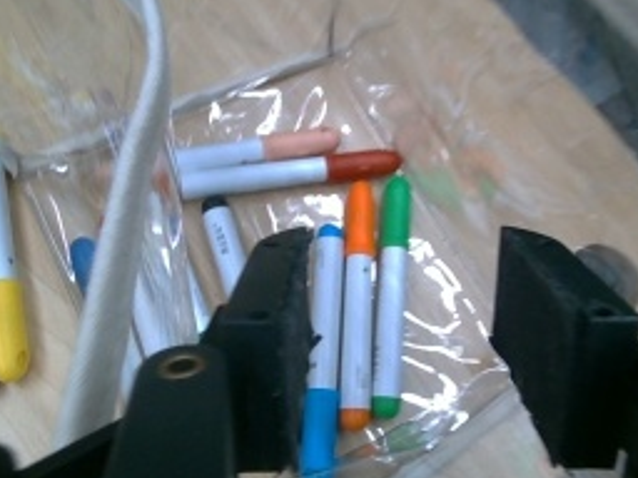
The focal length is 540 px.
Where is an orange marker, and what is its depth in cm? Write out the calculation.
Location: (360, 212)
Endpoints: (354, 429), (361, 183)
Size in pixels = sqrt((361 - 354)^2 + (429 - 183)^2) = 246 px
True size ≈ 13.1 cm
Distance = focal length * true size / size in pixels = 540 * 13.1 / 246 = 28.8 cm
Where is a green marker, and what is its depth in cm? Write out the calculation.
Location: (392, 260)
Endpoints: (386, 417), (397, 178)
Size in pixels = sqrt((397 - 386)^2 + (417 - 178)^2) = 239 px
True size ≈ 13.0 cm
Distance = focal length * true size / size in pixels = 540 * 13.0 / 239 = 29.4 cm
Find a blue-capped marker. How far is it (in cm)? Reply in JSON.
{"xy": [327, 285], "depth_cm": 28.2}
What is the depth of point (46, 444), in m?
0.243
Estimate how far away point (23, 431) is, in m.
0.243
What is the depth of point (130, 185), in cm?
8.8
